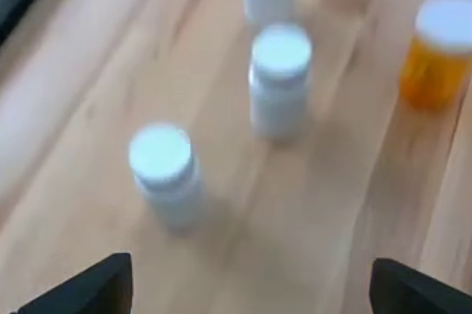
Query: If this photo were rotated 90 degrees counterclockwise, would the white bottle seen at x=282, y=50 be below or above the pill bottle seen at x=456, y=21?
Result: below
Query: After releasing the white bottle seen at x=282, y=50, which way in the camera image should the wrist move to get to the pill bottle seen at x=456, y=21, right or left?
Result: right
